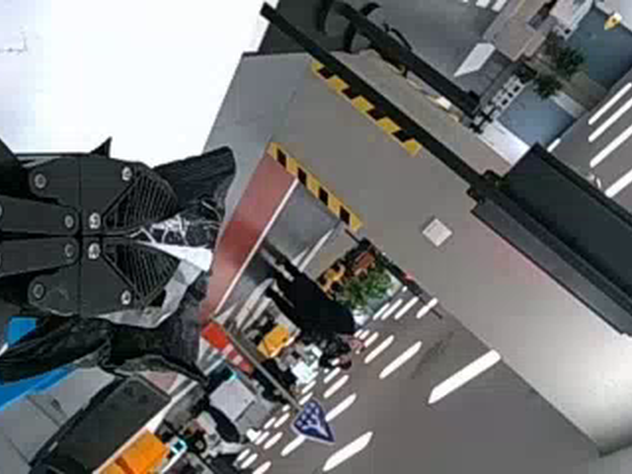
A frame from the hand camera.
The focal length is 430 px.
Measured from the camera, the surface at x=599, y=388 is 2.27 m away.
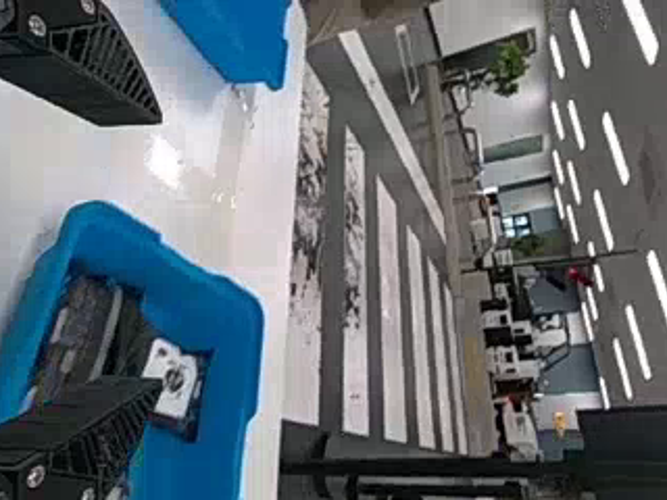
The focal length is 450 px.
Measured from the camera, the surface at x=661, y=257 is 5.71 m away.
